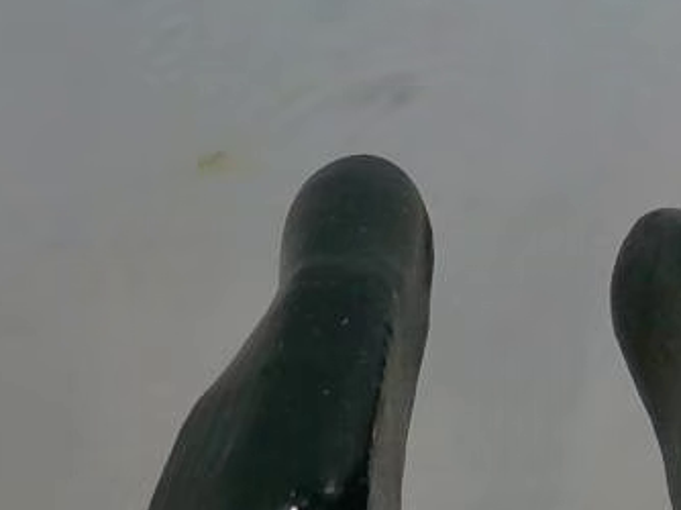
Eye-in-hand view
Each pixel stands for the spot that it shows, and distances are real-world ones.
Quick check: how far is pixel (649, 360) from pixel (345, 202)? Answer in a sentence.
The distance from pixel (649, 360) to pixel (345, 202) is 0.039 meters.
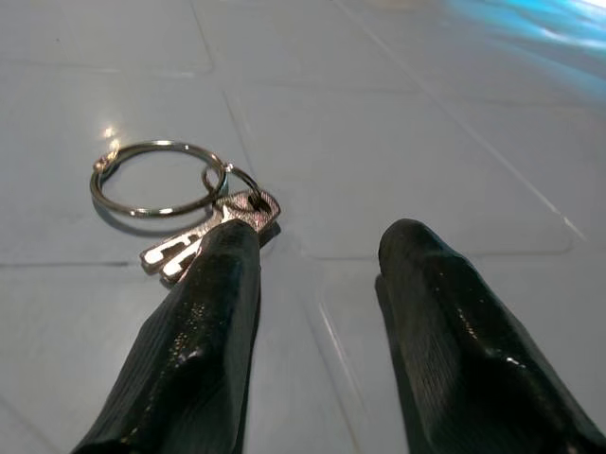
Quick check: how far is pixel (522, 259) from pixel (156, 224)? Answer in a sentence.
The distance from pixel (522, 259) to pixel (156, 224) is 0.124 meters.
